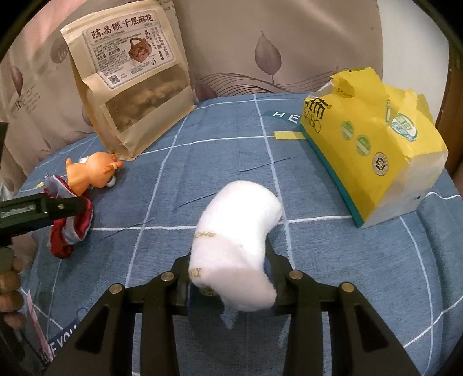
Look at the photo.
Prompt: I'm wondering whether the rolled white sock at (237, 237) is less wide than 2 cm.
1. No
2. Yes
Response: 1

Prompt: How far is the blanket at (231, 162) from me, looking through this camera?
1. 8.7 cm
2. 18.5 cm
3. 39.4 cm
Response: 2

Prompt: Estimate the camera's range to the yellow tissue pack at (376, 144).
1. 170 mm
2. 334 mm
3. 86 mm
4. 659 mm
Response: 3

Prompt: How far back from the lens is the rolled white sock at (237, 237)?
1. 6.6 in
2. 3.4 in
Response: 2

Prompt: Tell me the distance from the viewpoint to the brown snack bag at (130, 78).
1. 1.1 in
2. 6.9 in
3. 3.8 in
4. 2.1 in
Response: 2

